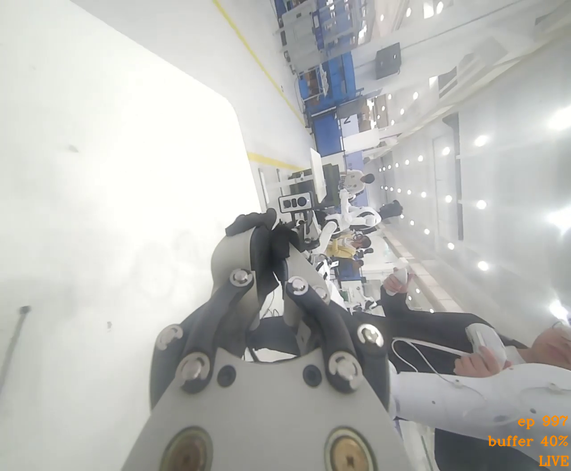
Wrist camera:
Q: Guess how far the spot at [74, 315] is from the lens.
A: 0.21 meters
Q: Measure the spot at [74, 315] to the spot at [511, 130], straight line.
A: 6.48 meters
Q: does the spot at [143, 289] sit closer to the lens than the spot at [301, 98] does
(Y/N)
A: Y
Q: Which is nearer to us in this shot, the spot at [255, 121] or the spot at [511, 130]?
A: The spot at [255, 121]
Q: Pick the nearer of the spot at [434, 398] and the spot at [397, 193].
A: The spot at [434, 398]
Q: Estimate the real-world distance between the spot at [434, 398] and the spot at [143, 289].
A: 0.55 meters
